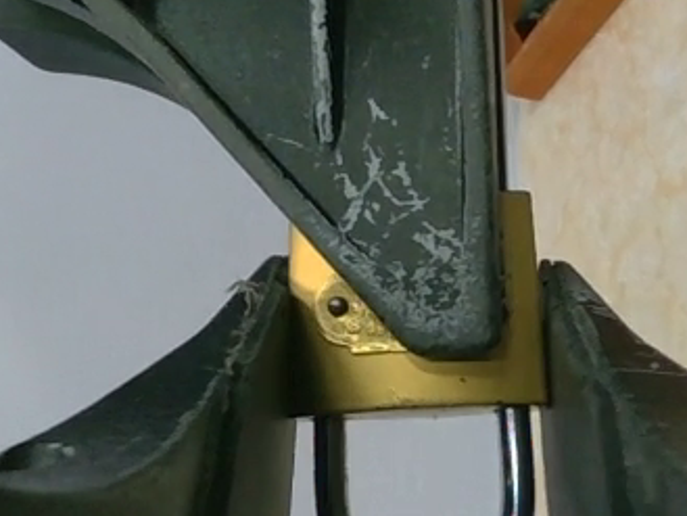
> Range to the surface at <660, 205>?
The camera is 61.1 cm from the surface at <660, 205>.
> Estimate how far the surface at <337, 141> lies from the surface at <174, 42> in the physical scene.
3.1 cm or so.
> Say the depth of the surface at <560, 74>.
Estimated at 77.0 cm.
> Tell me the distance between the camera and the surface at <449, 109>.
Maybe 12.3 cm.
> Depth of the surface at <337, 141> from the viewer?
The surface at <337, 141> sits about 12.6 cm away.
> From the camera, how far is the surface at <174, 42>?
That's 13.7 cm.
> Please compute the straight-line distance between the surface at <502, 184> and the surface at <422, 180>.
About 1.3 cm.
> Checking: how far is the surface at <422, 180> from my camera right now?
12.2 cm, roughly.
